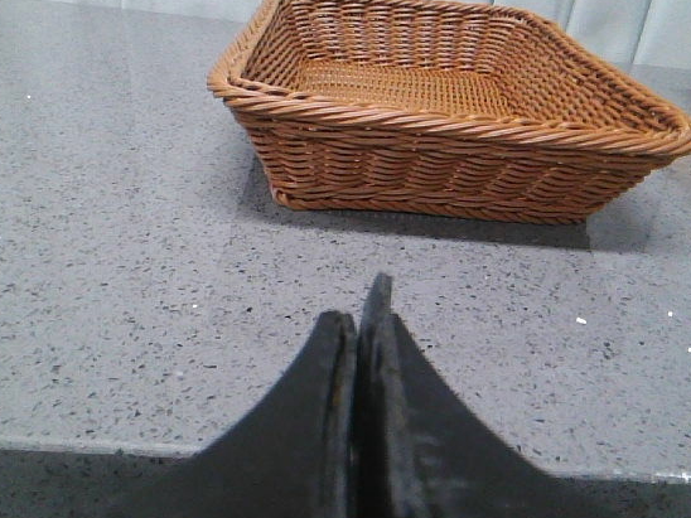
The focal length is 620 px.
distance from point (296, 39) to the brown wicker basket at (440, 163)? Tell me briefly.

Point (296, 39) and the brown wicker basket at (440, 163) are 30.6 centimetres apart.

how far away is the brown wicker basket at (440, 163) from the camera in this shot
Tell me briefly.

In camera coordinates, the brown wicker basket at (440, 163) has a depth of 29.0 centimetres.

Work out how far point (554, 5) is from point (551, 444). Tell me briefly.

From point (554, 5) to point (551, 444) it is 65.1 centimetres.

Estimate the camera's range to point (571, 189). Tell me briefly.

The distance between the lens and point (571, 189) is 30.5 centimetres.

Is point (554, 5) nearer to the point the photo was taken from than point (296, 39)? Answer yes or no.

no

